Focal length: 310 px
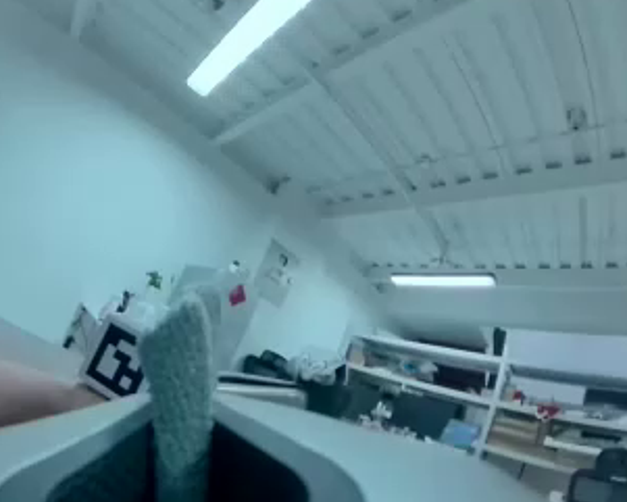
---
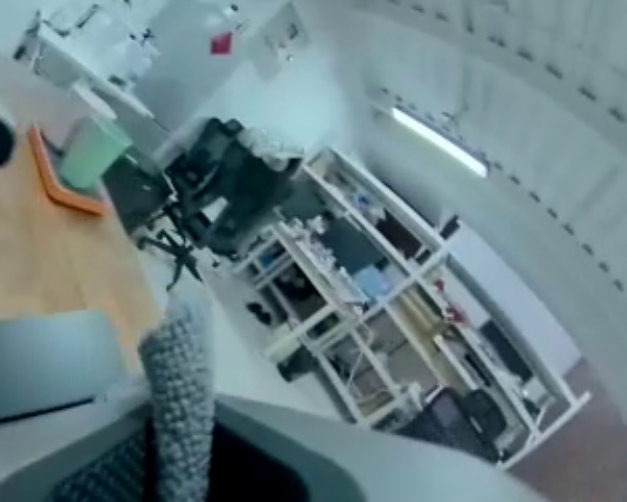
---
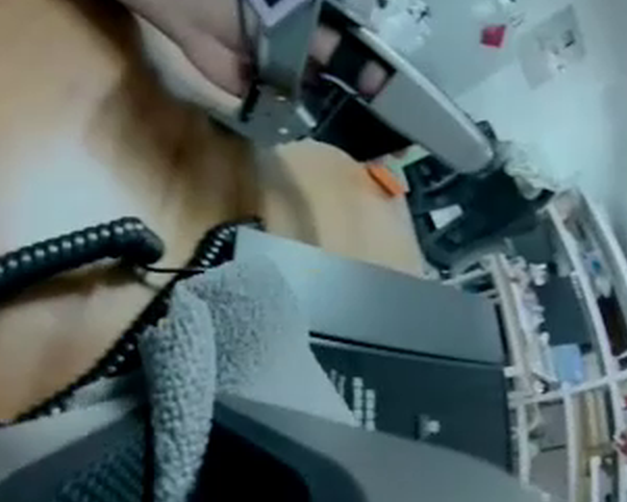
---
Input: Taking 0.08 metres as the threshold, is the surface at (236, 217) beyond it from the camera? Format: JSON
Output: {"estimate": true}
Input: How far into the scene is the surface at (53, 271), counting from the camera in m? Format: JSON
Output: {"estimate_m": 0.08}
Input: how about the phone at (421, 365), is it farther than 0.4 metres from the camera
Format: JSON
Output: {"estimate": false}
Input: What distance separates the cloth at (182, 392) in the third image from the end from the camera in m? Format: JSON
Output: {"estimate_m": 0.08}
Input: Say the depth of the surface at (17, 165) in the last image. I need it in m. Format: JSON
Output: {"estimate_m": 0.09}
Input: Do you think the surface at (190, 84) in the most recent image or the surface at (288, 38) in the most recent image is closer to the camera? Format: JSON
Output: {"estimate": "surface at (288, 38) in the most recent image"}
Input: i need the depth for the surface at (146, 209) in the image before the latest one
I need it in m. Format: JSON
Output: {"estimate_m": 1.86}
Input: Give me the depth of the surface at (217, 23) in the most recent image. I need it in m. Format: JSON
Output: {"estimate_m": 0.16}
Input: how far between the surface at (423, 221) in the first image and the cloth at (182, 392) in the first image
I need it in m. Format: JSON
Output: {"estimate_m": 3.49}
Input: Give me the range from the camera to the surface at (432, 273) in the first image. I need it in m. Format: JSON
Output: {"estimate_m": 3.86}
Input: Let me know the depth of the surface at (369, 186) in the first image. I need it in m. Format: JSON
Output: {"estimate_m": 3.42}
